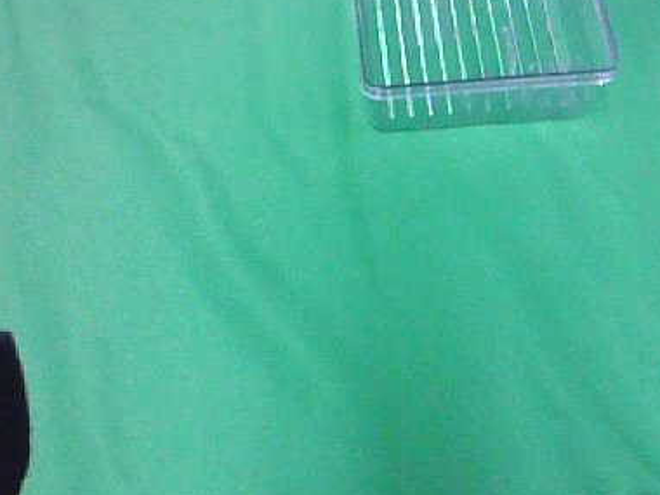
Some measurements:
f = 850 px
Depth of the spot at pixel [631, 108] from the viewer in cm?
Its depth is about 47.4 centimetres.
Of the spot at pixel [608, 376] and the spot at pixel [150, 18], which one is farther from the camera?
The spot at pixel [150, 18] lies farther out.
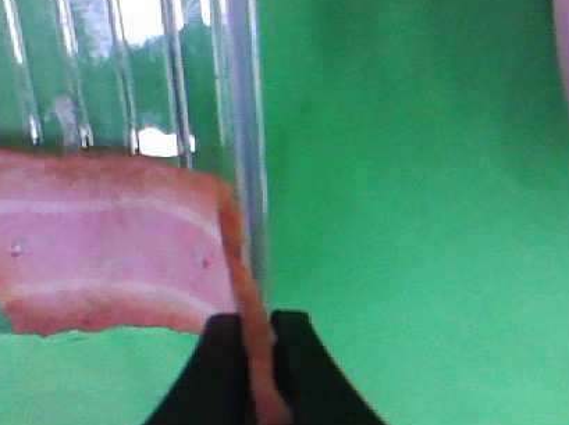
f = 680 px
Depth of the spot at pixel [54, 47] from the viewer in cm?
Its depth is about 14.3 centimetres.
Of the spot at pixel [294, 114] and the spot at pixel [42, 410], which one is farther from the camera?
The spot at pixel [42, 410] lies farther out.
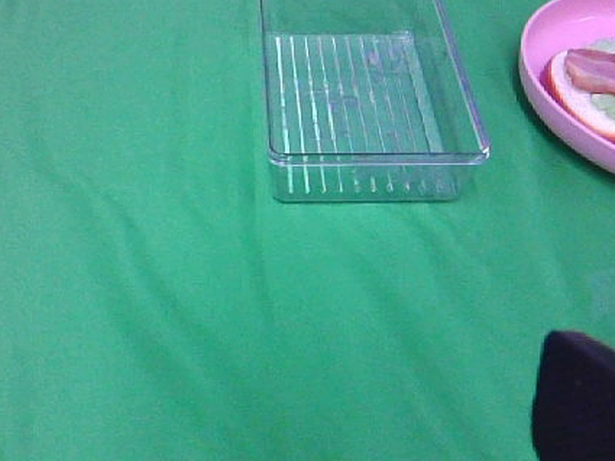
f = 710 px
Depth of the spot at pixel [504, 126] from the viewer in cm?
Its depth is about 51.9 centimetres.
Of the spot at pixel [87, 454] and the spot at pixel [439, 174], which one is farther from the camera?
The spot at pixel [439, 174] lies farther out.
